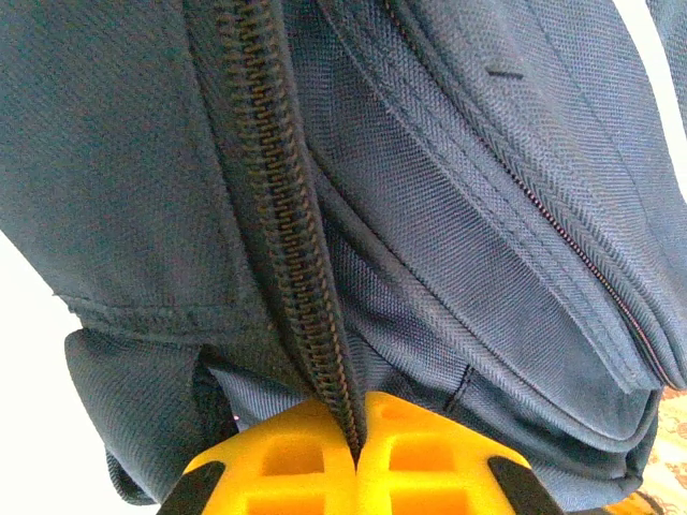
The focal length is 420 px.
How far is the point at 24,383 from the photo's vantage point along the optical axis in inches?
5.23

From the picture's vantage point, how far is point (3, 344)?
0.127m

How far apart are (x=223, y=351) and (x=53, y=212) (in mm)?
39

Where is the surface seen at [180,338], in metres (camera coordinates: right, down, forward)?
(-0.031, 0.015, 0.077)

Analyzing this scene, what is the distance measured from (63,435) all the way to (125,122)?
0.435 ft

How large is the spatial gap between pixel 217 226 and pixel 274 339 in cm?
2.2

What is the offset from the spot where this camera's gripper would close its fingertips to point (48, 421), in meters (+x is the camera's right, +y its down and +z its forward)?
(-0.103, 0.021, 0.046)

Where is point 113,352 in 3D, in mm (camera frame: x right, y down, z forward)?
(-44, 18, 78)

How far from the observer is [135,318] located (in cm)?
7.7

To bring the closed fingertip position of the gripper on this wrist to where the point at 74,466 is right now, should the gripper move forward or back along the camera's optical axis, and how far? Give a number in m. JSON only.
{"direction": "forward", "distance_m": 0.056}

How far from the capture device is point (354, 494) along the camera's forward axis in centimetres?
5.7

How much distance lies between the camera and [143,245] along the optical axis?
0.240ft

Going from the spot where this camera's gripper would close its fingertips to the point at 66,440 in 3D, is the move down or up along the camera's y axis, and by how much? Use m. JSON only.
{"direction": "down", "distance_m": 0.030}

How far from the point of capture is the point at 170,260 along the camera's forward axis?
73 millimetres

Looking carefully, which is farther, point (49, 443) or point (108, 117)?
point (49, 443)

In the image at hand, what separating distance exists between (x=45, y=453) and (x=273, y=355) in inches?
4.77

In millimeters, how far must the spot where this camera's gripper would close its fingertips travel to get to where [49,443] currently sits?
118

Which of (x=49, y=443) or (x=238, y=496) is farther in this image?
(x=49, y=443)

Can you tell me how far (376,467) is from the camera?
6.2cm

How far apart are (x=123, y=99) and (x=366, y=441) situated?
66 millimetres

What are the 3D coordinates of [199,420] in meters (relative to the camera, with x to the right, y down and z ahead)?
(-0.027, 0.030, 0.077)

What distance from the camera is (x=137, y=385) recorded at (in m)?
0.077

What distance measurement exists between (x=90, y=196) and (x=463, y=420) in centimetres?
10.3

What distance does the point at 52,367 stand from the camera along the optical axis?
138mm
